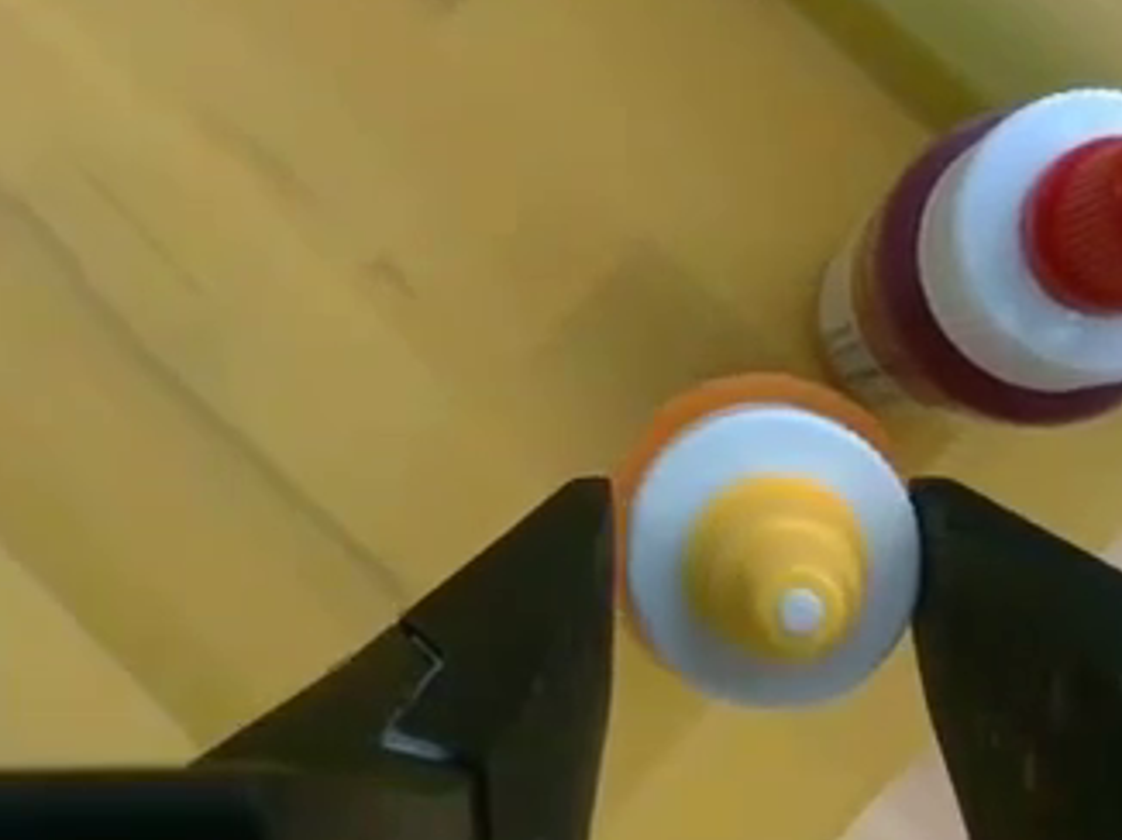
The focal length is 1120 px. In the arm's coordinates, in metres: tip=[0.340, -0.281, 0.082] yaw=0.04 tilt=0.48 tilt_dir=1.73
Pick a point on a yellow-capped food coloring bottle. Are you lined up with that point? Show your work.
Yellow-capped food coloring bottle: pixel (765, 545)
Spot straight below the gripper: (781, 537)
Offset right in the image ~ -0.002 m
Offset up in the image ~ 0.000 m
Image right, in the arm's axes = (cos(yaw), sin(yaw)) = (cos(0.04), sin(0.04)) = (0.999, 0.040)
Image up, in the arm's axes = (-sin(yaw), cos(yaw)) = (-0.040, 0.999)
Move = offset right * image right + offset up * image up = -0.002 * (0.999, 0.040) + 0.000 * (-0.040, 0.999) = (-0.002, 0.000) m
Goal = tip + move = (0.340, -0.281) + (-0.002, 0.000) = (0.338, -0.281) m
Distance to move = sqrt((-0.002)**2 + 0.000**2) = 0.002 m
Lined up (within 0.02 m)? 0.002 < 0.02, so yes
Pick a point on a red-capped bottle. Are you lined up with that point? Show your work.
Red-capped bottle: pixel (1061, 270)
Spot straight below the gripper: (781, 537)
Offset right in the image ~ 0.026 m
Offset up in the image ~ 0.024 m
Image right, in the arm's axes = (cos(yaw), sin(yaw)) = (cos(0.04), sin(0.04)) = (0.999, 0.040)
Image up, in the arm's axes = (-sin(yaw), cos(yaw)) = (-0.040, 0.999)
Move = offset right * image right + offset up * image up = 0.026 * (0.999, 0.040) + 0.024 * (-0.040, 0.999) = (0.025, 0.025) m
Goal = tip + move = (0.340, -0.281) + (0.025, 0.025) = (0.365, -0.256) m
Distance to move = sqrt(0.025**2 + 0.025**2) = 0.035 m
Lined up (within 0.02 m)? 0.035 >= 0.02, so no
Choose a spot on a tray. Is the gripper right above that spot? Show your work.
Tray: pixel (98, 253)
Spot straight below the gripper: (781, 537)
Offset right in the image ~ -0.121 m
Offset up in the image ~ 0.046 m
Image right, in the arm's axes = (cos(yaw), sin(yaw)) = (cos(0.04), sin(0.04)) = (0.999, 0.040)
Image up, in the arm's axes = (-sin(yaw), cos(yaw)) = (-0.040, 0.999)
Move = offset right * image right + offset up * image up = -0.121 * (0.999, 0.040) + 0.046 * (-0.040, 0.999) = (-0.123, 0.041) m
Goal = tip + move = (0.340, -0.281) + (-0.123, 0.041) = (0.217, -0.240) m
Distance to move = sqrt((-0.123)**2 + 0.041**2) = 0.130 m
Lined up (within 0.02 m)? 0.130 >= 0.02, so no
